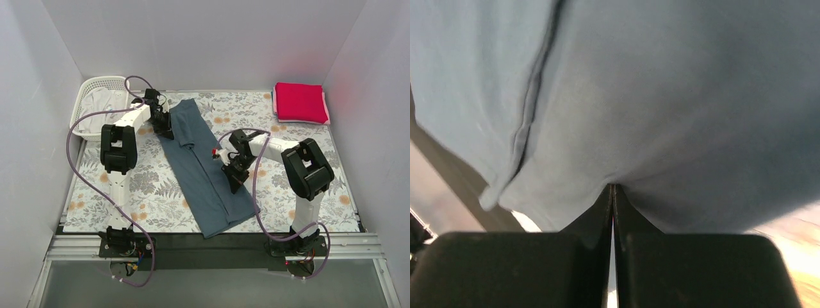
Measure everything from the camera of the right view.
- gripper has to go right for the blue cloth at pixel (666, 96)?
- yep
